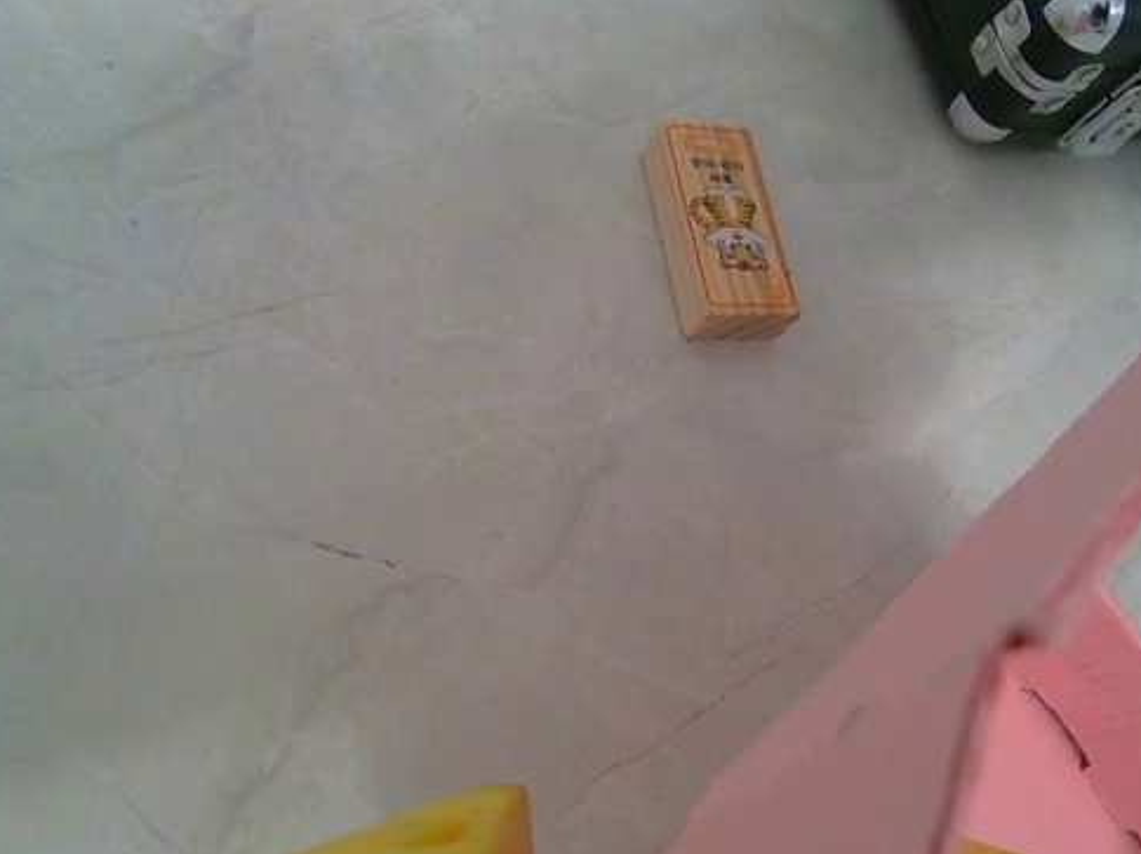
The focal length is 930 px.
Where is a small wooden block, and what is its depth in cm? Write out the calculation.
Pixel: (721, 262)
Edges: (691, 122), (744, 337)
Size in the image = sqrt((744 - 691)**2 + (337 - 122)**2) = 221 px
Physical size ~ 6.2 cm
Distance = focal length * physical size / size in the image = 930 * 6.2 / 221 = 26.1 cm
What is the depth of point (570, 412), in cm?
22.7
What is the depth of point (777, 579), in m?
0.233
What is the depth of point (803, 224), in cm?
27.7
